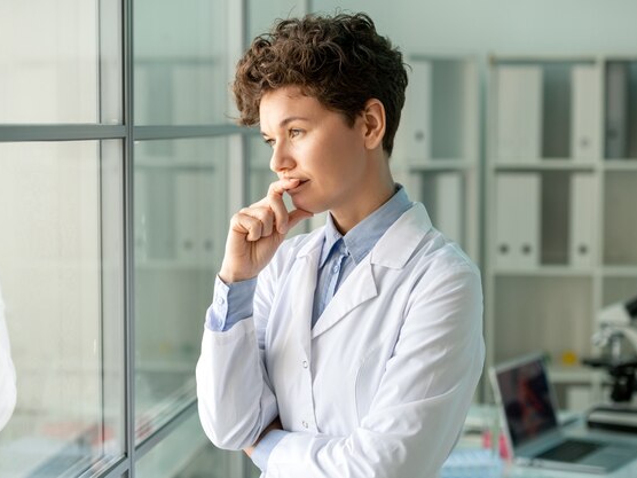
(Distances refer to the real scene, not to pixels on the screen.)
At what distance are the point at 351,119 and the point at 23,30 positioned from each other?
51 centimetres

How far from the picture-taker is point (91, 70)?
1.79 metres

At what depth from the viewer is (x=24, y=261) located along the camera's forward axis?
156cm

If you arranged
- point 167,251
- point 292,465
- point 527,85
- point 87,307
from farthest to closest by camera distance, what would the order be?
point 527,85
point 167,251
point 87,307
point 292,465

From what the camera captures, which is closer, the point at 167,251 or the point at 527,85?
the point at 167,251

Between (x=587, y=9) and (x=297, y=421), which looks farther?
(x=587, y=9)

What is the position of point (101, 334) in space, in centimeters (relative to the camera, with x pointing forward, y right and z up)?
(186, -39, -17)

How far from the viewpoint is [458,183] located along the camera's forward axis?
4.46 m

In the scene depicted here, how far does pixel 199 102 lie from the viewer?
8.52 ft

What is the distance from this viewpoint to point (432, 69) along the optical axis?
457 centimetres

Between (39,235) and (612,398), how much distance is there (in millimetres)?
2277

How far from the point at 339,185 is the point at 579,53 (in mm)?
3261

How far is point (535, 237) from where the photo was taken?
450 centimetres

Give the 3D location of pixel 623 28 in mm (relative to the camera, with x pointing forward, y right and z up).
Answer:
(4878, 1431, 988)

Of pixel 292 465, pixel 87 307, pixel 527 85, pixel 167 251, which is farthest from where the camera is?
pixel 527 85

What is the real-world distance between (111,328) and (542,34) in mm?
3524

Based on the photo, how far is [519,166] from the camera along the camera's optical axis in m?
4.53

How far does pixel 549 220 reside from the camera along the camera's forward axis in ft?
15.4

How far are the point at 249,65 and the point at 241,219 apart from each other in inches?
8.8

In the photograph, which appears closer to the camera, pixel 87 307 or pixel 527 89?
pixel 87 307

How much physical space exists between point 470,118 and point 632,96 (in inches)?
27.5

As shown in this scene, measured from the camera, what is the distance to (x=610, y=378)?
3.44m

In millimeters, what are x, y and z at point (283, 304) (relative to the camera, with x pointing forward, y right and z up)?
(1625, -55, -102)
